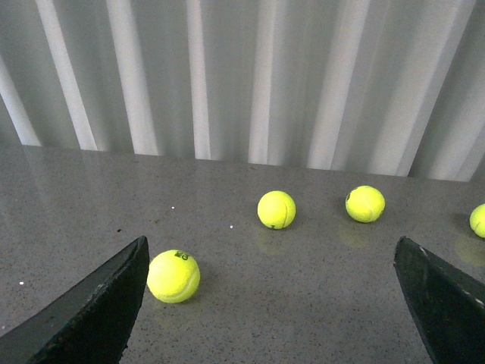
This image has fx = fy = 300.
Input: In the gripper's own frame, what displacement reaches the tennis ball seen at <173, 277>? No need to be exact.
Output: 0.09 meters left; 0.21 meters down; 0.18 meters forward.
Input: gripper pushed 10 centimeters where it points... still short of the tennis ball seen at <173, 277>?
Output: Yes.
